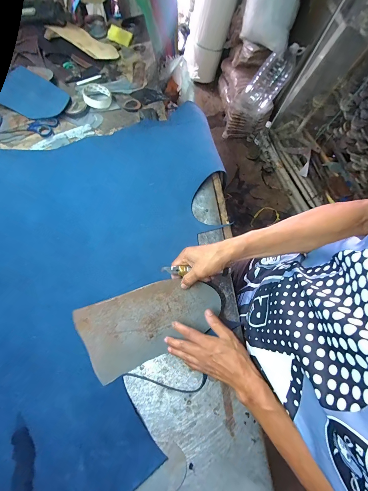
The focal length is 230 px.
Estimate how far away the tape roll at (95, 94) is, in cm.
73.2
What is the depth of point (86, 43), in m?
0.81
